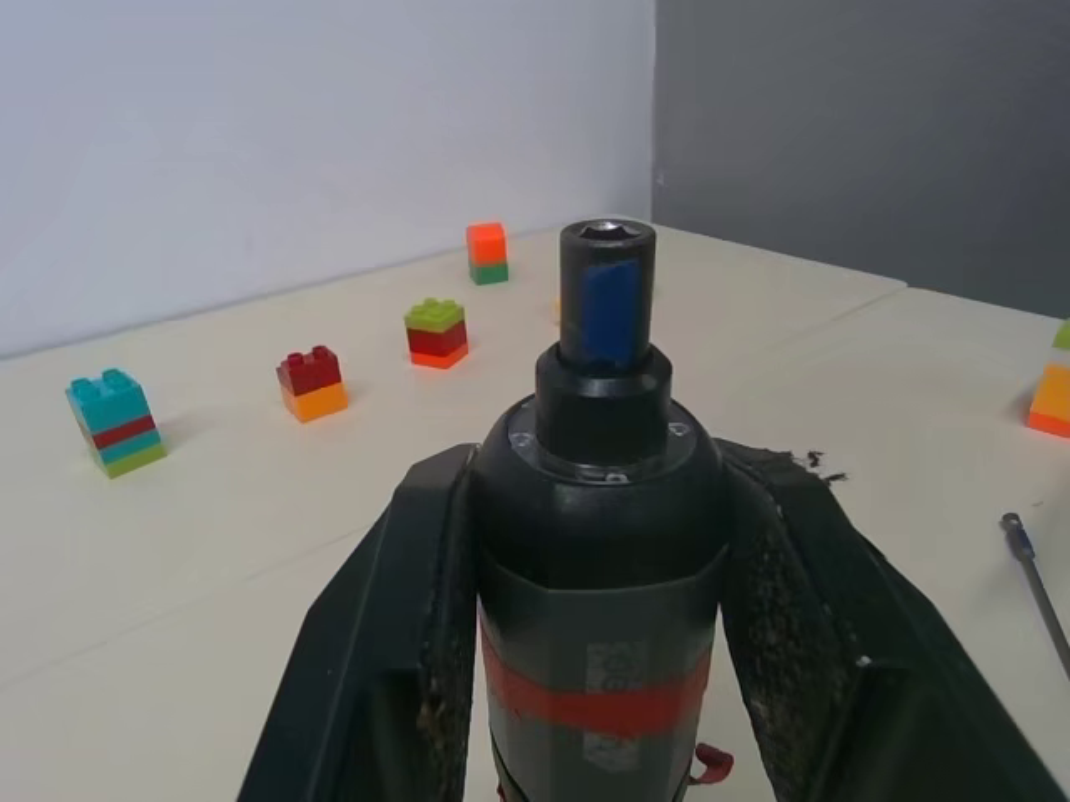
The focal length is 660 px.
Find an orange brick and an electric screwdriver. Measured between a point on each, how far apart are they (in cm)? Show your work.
Orange brick: pixel (328, 400), depth ≈ 41.2 cm
Electric screwdriver: pixel (580, 543), depth ≈ 7.5 cm
Offset in the image plane ≈ 13.6 cm
Depth offset = 41.2 - 7.5 = 33.7 cm
Total distance = sqrt(offset in the image plane^2 + depth offset^2) = sqrt(13.6^2 + 33.7^2) = 36.3 cm
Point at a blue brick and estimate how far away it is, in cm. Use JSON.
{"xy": [106, 401], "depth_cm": 35.5}
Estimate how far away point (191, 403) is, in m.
0.429
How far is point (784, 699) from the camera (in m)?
0.069
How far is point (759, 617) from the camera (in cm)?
7.4
